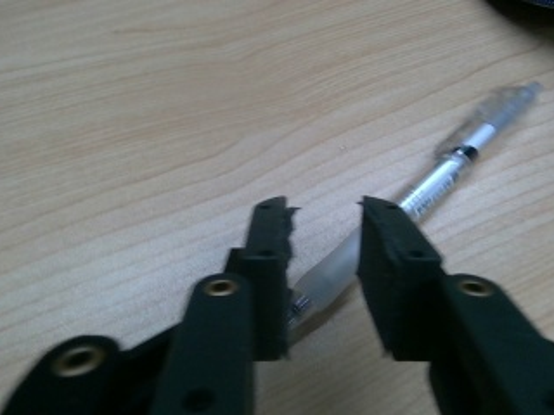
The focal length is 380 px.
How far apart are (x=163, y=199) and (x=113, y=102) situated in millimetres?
60

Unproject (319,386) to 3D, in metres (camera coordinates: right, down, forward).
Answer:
(0.012, 0.050, 0.105)

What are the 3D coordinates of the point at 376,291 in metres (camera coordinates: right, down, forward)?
(0.022, 0.019, 0.083)

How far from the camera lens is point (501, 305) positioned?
0.205 ft

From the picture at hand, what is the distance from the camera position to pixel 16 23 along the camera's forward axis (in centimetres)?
20.1

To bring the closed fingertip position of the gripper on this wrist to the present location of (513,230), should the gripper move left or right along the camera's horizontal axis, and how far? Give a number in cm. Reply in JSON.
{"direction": "right", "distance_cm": 6.9}

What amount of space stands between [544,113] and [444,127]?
45mm

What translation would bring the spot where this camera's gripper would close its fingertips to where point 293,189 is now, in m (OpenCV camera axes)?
(-0.007, -0.014, 0.026)

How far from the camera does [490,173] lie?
14.0cm

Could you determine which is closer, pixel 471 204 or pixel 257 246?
pixel 257 246

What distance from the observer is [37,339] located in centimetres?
11.4

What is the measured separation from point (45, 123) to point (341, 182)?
12.7 centimetres

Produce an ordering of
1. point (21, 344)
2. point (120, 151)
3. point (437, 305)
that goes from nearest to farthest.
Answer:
1. point (437, 305)
2. point (21, 344)
3. point (120, 151)

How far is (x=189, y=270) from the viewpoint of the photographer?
124 mm

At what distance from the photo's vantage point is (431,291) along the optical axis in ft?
0.236

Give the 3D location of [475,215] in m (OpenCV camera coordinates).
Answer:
(0.070, 0.003, 0.131)

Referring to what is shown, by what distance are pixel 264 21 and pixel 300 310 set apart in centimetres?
15.3

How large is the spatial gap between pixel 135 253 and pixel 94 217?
0.023m

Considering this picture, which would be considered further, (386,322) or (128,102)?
(128,102)

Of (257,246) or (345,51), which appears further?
(345,51)

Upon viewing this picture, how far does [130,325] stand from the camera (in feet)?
0.378

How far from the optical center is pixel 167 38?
0.190 meters

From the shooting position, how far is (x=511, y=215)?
0.130m

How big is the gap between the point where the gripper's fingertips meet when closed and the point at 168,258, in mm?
52

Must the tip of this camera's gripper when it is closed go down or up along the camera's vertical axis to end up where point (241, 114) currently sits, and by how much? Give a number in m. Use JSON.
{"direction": "up", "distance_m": 0.047}

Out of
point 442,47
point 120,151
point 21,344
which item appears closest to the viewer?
point 21,344

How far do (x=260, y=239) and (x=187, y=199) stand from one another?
0.063 metres
